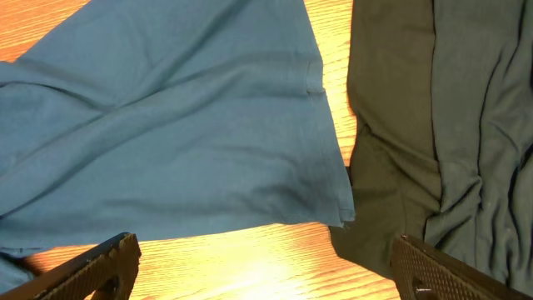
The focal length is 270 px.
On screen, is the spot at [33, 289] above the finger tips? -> no
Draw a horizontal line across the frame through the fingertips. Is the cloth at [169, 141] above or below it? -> above
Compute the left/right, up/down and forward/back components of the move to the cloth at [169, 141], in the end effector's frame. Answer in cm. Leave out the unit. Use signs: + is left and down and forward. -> (12.7, 6.8, 25.7)
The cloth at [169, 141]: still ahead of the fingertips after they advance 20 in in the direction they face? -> no
